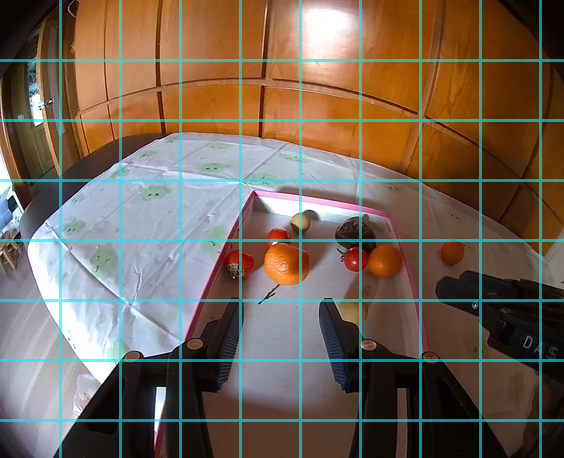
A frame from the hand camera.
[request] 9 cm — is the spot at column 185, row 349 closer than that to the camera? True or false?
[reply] True.
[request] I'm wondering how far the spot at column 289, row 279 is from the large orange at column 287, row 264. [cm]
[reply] Around 1.4 cm.
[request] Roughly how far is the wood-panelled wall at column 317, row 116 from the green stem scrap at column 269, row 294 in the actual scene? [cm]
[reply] Estimated: 44.5 cm.
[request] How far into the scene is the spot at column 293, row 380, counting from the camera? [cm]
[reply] Its depth is about 14.3 cm.
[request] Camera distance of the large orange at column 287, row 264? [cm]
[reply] Maybe 18.3 cm.
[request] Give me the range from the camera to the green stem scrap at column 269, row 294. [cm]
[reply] Depth: 19.7 cm.
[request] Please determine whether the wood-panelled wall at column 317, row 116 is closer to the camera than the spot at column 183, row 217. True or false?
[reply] False.
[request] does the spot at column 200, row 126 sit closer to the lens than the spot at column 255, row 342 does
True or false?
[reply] False.
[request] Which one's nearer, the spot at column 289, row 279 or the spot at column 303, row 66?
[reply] The spot at column 289, row 279 is in front.
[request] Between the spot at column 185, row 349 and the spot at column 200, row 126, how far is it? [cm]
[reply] Somewhere around 66.5 cm.
